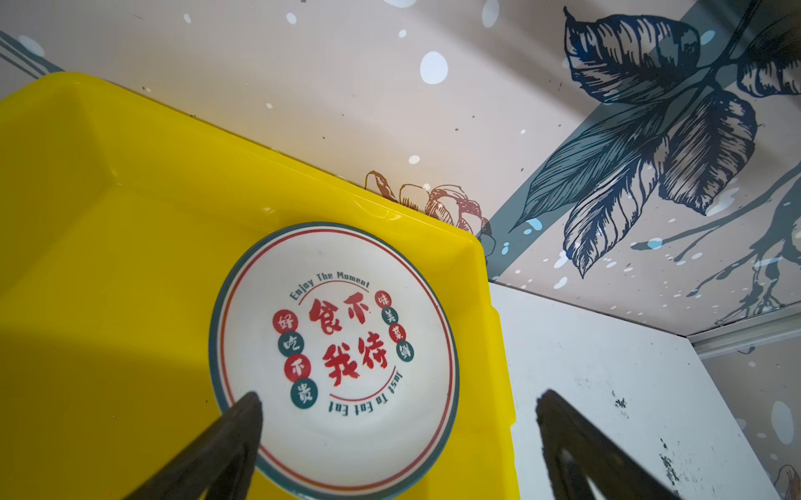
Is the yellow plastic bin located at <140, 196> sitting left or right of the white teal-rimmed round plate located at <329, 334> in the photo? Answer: Left
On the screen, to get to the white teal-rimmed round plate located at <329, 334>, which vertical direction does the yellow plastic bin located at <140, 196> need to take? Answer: Down
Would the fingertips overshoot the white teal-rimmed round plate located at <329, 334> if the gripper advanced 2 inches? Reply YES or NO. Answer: NO
